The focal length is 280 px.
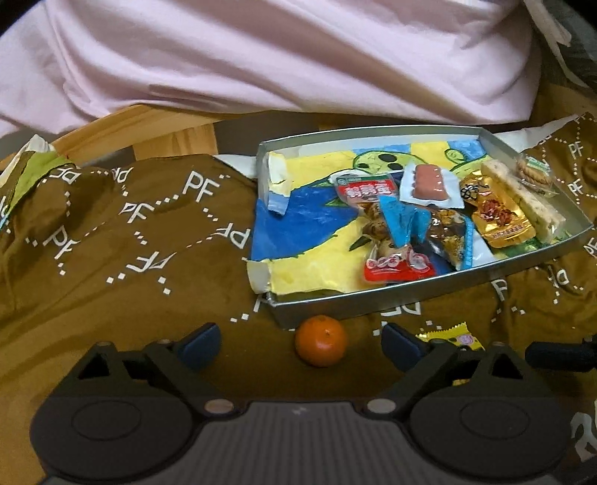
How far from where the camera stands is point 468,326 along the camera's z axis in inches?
6.85

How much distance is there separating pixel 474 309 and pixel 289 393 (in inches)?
5.90

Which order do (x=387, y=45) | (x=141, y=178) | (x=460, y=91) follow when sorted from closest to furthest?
(x=141, y=178) < (x=387, y=45) < (x=460, y=91)

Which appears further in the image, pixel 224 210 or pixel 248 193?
pixel 248 193

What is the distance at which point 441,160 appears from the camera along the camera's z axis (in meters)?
0.328

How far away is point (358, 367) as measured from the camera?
0.544ft

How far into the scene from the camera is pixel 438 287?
0.593ft

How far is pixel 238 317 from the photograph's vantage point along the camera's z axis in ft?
0.602

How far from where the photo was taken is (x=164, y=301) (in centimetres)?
16.1

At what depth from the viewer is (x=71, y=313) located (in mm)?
129

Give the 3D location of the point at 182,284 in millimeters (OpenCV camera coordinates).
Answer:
(-81, 18, 177)

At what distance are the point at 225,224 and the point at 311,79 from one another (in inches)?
8.42

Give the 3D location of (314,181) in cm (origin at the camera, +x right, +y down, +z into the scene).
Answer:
(1.6, -9.0, 31.4)

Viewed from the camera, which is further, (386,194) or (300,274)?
(386,194)

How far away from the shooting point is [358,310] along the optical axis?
7.21 inches

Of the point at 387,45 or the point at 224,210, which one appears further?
the point at 387,45

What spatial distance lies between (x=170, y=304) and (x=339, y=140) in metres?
0.296

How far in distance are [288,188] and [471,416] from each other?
27.8 centimetres

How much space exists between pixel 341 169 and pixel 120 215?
9.94 inches

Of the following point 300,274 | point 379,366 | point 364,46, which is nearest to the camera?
point 379,366

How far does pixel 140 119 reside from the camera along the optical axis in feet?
0.940

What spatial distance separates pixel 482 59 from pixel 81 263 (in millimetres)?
646

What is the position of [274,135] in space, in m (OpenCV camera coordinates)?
(-0.036, -0.171, 0.358)
